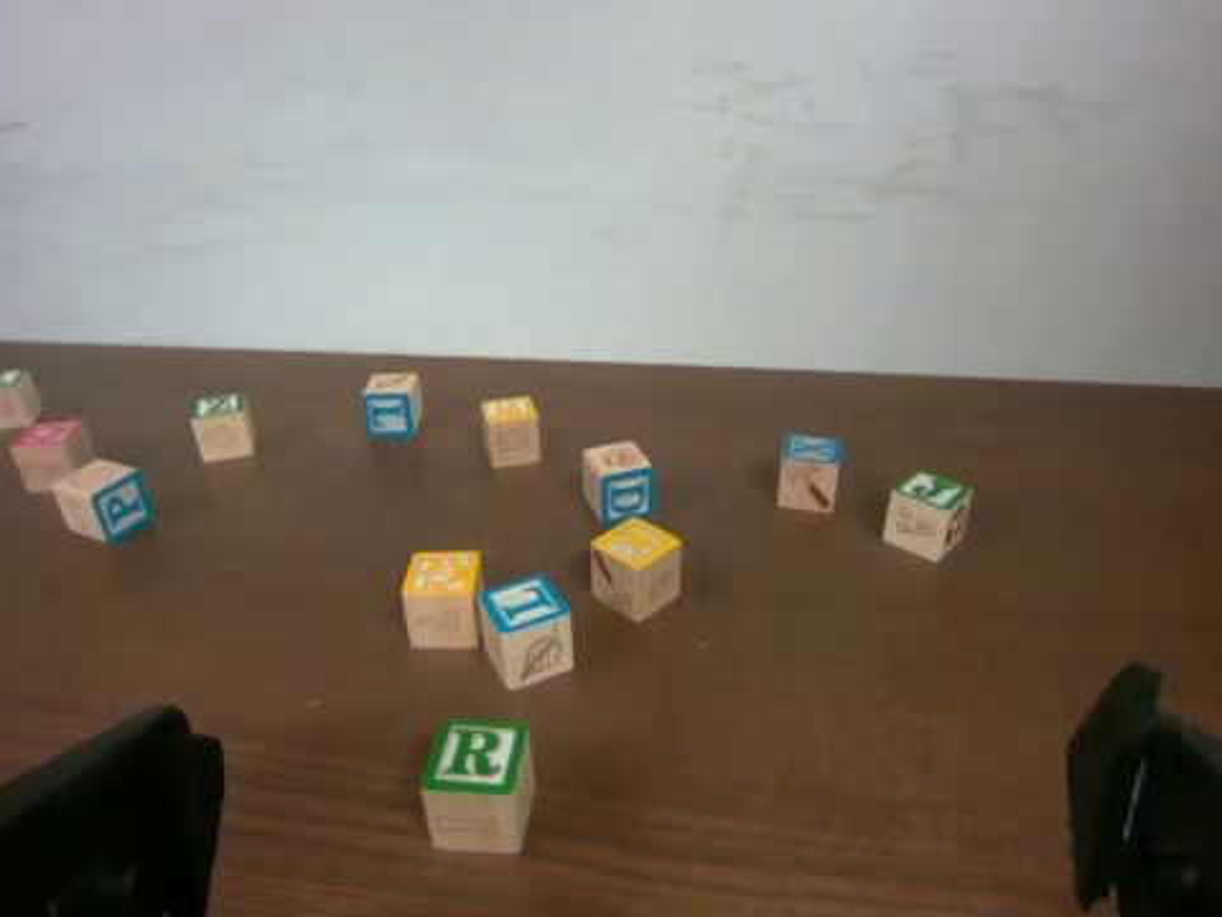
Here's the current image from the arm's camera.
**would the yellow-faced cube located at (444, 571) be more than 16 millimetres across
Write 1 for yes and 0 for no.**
1

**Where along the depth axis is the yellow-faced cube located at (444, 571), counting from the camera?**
14.2 inches

